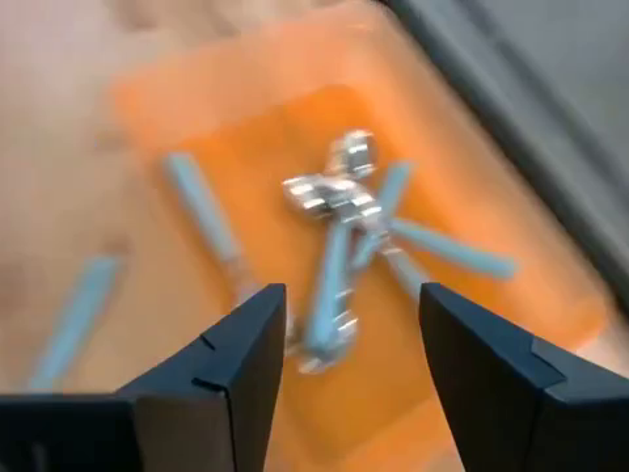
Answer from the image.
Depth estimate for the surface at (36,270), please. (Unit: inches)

10 inches

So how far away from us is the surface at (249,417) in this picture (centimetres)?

7 centimetres

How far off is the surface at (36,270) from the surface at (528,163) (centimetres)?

36 centimetres

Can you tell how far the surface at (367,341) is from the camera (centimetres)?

27 centimetres

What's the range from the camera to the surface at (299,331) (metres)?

0.26 metres

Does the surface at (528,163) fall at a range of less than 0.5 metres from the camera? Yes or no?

yes

